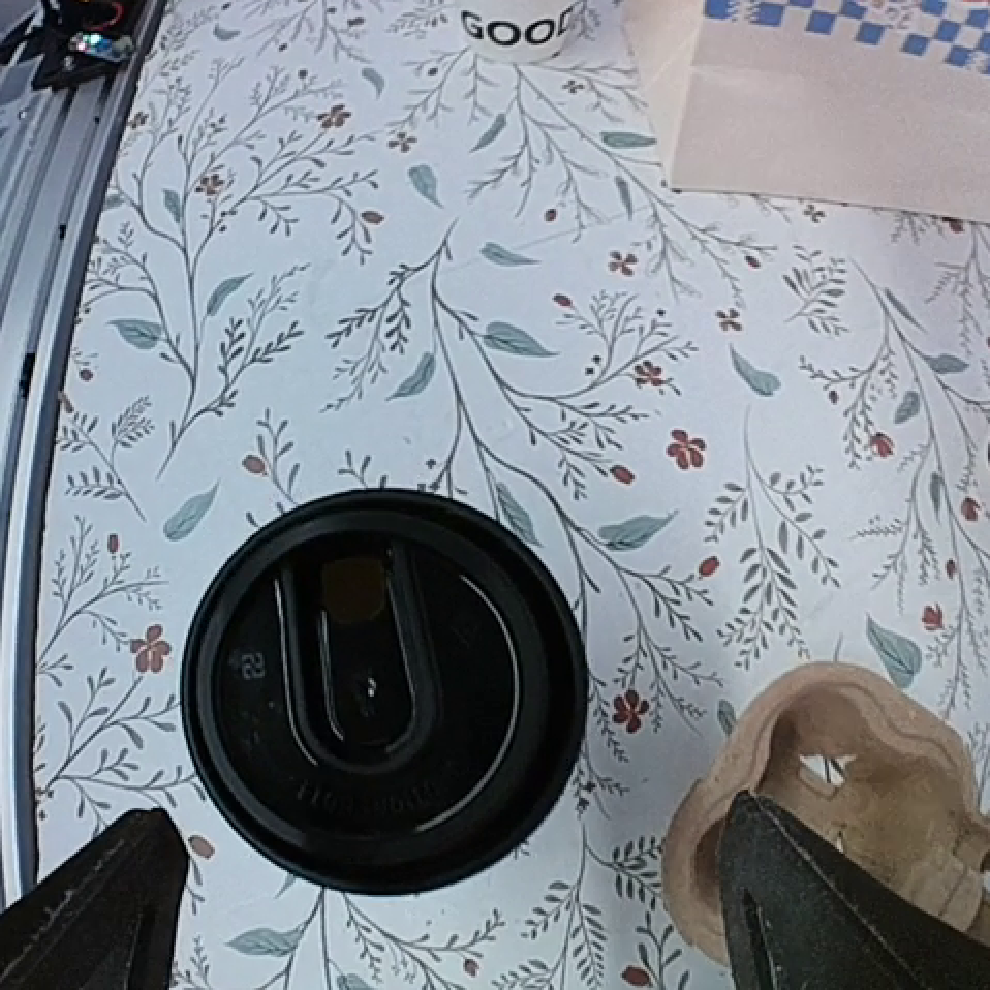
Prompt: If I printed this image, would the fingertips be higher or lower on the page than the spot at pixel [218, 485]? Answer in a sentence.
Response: The fingertips are lower in the image.

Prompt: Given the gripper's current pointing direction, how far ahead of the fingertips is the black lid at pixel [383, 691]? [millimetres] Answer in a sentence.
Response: To be level with the black lid at pixel [383, 691], the gripper must still advance 42 mm.

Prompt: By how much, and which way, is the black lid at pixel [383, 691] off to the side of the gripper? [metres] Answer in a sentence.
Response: Relative to the jaws, the side-to-side position of the black lid at pixel [383, 691] is 0.012 m left.

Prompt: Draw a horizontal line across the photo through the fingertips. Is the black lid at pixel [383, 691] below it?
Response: No.

